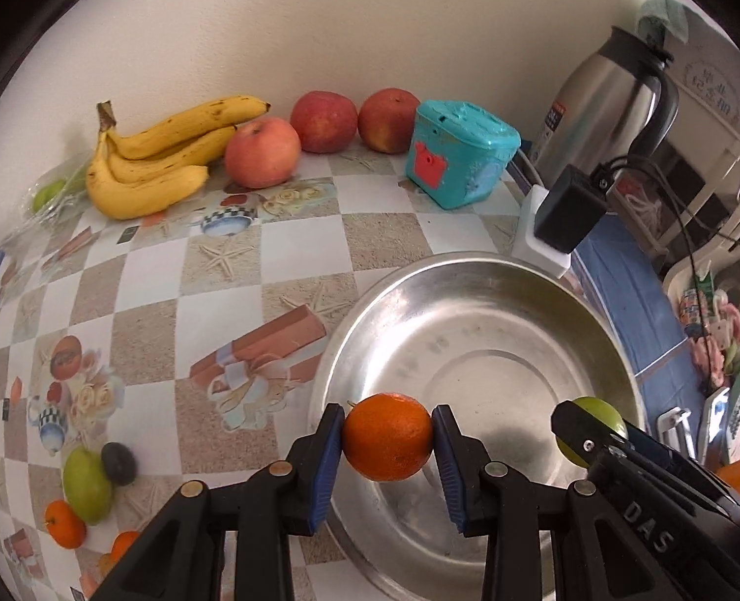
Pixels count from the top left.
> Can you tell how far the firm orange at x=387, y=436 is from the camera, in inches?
around 3.7 inches
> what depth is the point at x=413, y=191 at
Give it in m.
around 0.277 metres
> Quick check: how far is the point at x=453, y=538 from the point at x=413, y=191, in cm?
around 28.3 centimetres
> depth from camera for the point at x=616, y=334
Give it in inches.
around 8.6 inches
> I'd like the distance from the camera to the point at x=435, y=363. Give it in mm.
around 187 millimetres
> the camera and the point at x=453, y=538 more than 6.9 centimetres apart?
yes
